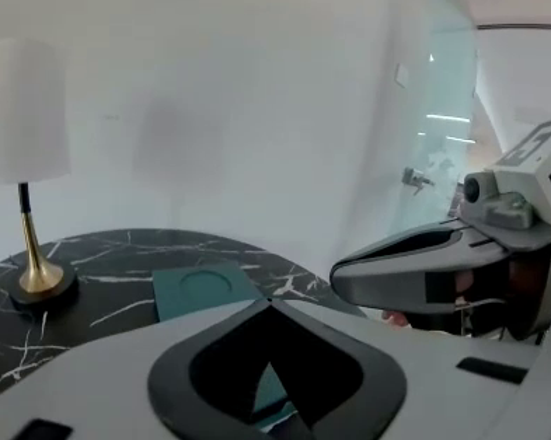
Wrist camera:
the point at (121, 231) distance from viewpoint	50 cm
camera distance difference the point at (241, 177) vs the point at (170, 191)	8 cm
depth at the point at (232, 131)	55 cm
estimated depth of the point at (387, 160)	91 cm
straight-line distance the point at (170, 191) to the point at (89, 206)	23 cm
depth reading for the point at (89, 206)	45 cm
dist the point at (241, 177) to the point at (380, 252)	53 cm
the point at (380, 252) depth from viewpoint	15 cm
